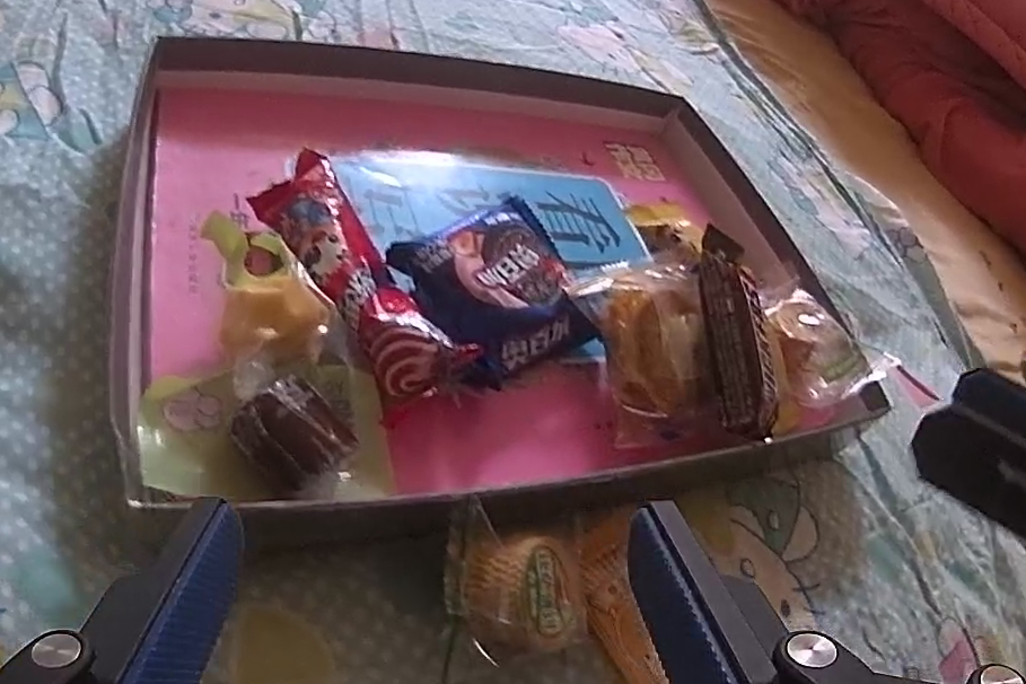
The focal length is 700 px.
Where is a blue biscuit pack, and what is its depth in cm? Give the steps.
Pixel: (490, 281)
Edge pixels: (455, 223), (526, 367)
Size in pixels = √((526 - 455)² + (367 - 223)²) = 161 px
Physical size ≈ 5.8 cm
Distance from the camera = focal length × physical size / size in pixels = 700 × 5.8 / 161 = 25.2 cm
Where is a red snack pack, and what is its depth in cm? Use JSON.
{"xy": [308, 210], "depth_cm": 24.2}
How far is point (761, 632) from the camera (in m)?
0.080
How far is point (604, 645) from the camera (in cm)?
20.0
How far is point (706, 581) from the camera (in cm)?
9.2
